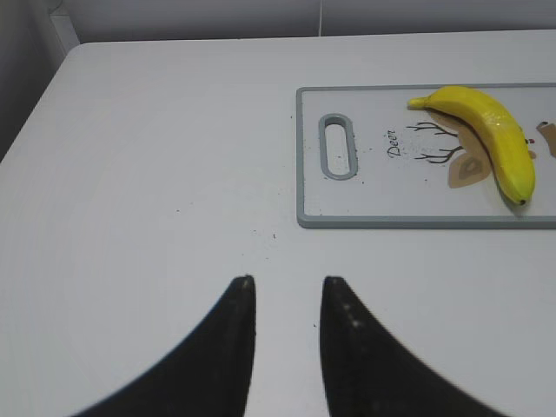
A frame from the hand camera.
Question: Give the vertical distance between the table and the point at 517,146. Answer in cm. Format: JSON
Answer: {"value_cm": 3.5}

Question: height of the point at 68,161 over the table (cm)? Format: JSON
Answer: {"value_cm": 0.0}

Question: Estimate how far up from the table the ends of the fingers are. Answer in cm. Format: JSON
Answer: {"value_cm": 23.3}

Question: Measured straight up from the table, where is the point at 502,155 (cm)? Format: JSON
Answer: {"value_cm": 3.0}

